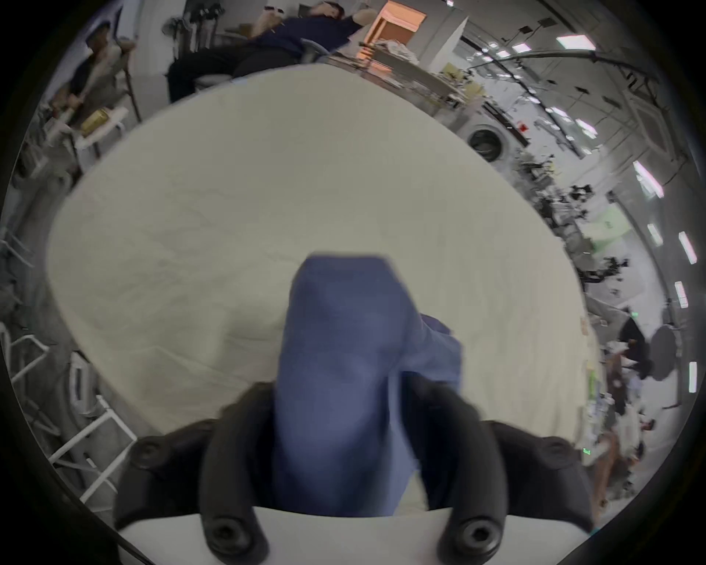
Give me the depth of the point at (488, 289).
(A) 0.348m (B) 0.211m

A

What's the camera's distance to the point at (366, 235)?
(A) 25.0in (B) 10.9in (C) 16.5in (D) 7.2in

B

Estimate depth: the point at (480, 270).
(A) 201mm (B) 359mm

B

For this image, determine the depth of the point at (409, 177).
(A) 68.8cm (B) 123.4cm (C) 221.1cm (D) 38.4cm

D

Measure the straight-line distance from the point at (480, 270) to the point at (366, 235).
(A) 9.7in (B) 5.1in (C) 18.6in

A

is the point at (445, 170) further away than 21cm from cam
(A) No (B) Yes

B

